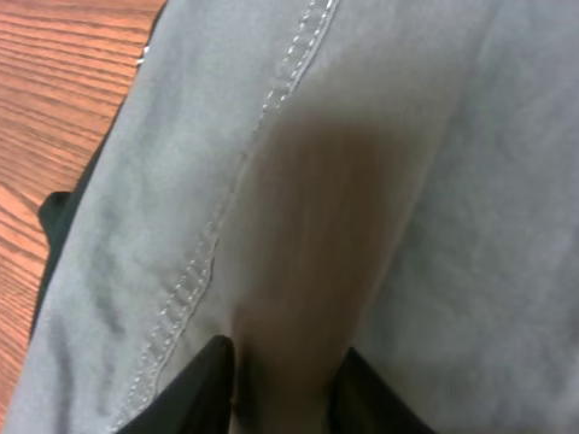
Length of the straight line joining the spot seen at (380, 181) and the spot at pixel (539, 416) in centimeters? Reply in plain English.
It comes to 5.8 centimetres.

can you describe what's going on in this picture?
a grey piece of fabric is spread over a reddish-brown wood-grain surface, with a bit of something dark peeking out at the left. a blurry brown patch covers the middle of the view, and dark gripper tips show at the bottom.

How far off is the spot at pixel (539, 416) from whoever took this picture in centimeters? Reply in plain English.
Approximately 7.8 centimetres.

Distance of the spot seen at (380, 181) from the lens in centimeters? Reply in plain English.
It's roughly 9.4 centimetres from the lens.

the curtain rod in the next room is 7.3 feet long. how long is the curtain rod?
the curtain rod is 7.3 feet long.

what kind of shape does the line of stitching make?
it's a long, slightly wavy diagonal line.

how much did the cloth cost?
can't tell from the photo

